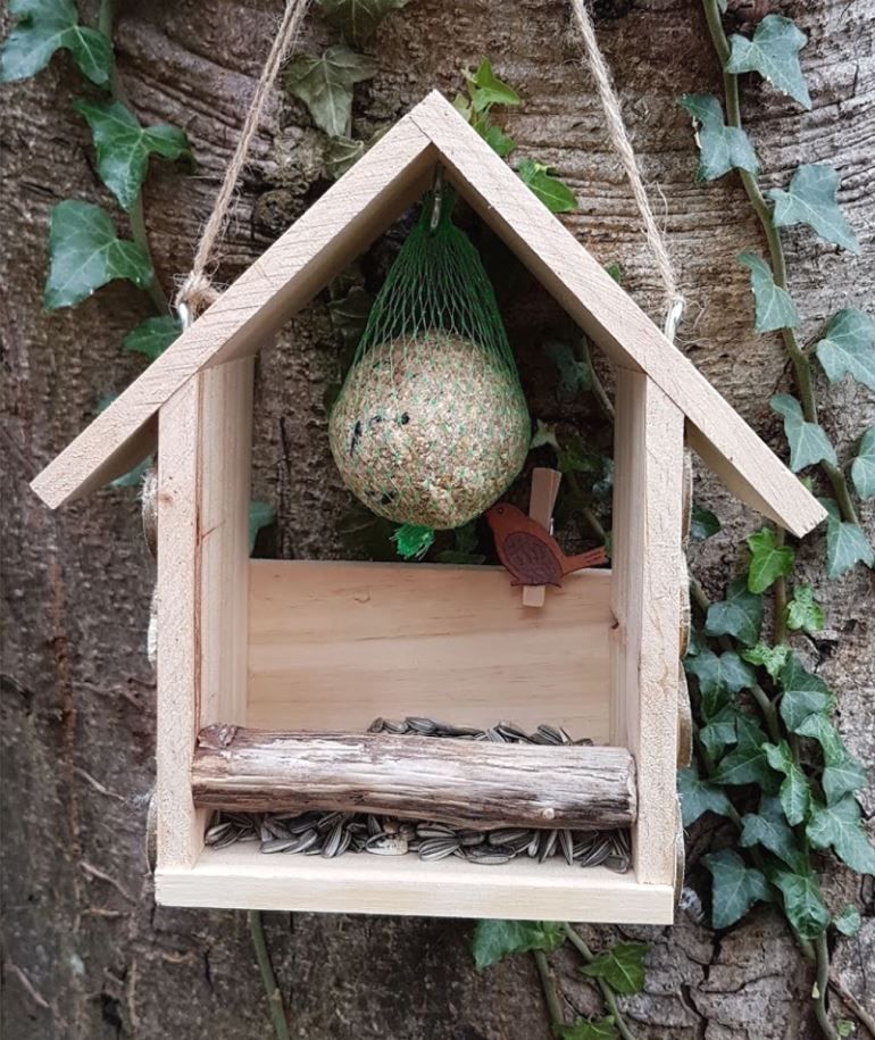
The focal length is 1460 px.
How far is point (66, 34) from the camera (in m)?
0.519
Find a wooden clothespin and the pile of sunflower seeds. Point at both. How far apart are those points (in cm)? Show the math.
Wooden clothespin: pixel (542, 517), depth ~ 52.7 cm
Pile of sunflower seeds: pixel (427, 832), depth ~ 45.1 cm
Offset across the image ~ 10.5 cm
Depth offset = 52.7 - 45.1 = 7.6 cm
Total distance = sqrt(offset across the image**2 + depth offset**2) = sqrt(10.5**2 + 7.6**2) = 13.0 cm
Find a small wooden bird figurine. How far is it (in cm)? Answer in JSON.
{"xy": [533, 549], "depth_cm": 51.6}
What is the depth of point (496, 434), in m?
0.466
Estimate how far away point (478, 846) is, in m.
0.446
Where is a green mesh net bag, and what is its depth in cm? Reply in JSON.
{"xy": [432, 388], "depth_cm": 45.8}
